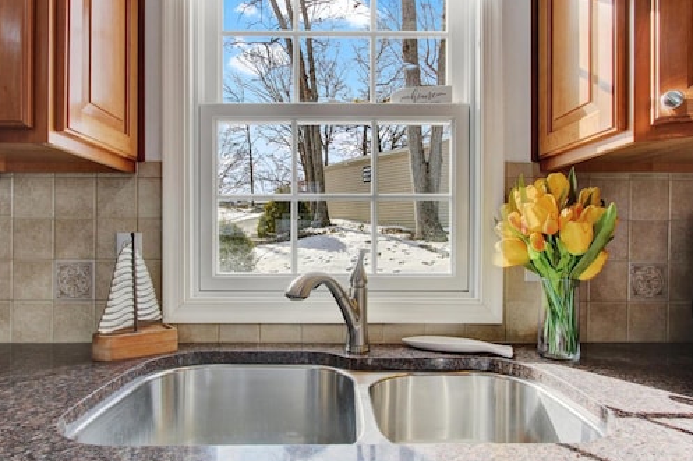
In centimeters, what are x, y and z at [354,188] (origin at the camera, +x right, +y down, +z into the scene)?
(3, -13, 149)

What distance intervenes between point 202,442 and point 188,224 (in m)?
0.59

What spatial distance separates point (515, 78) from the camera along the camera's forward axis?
4.64 ft

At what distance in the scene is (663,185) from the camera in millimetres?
1416

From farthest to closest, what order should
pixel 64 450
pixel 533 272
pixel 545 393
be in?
1. pixel 533 272
2. pixel 545 393
3. pixel 64 450

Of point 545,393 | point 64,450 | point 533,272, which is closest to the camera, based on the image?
point 64,450

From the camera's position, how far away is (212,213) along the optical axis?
143cm

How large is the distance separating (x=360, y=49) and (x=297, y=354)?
0.94 m

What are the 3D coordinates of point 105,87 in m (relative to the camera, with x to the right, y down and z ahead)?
(-0.59, -0.35, 1.16)

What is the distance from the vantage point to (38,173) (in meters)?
1.34

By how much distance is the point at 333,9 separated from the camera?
1.51 m

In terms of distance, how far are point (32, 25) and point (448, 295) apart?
1204 mm

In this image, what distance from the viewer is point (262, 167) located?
1479 mm

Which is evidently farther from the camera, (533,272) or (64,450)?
(533,272)

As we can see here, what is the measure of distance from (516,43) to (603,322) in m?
0.85

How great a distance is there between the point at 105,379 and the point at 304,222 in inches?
27.5

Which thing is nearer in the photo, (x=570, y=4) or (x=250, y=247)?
(x=570, y=4)

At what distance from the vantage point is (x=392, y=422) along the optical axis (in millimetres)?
1180

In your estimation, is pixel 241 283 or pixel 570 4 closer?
pixel 570 4

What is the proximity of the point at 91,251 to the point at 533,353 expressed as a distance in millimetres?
1259

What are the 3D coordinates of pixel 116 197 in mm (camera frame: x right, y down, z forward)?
(-661, -96, 1361)

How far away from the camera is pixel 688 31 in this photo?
0.95m

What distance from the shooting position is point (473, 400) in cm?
122
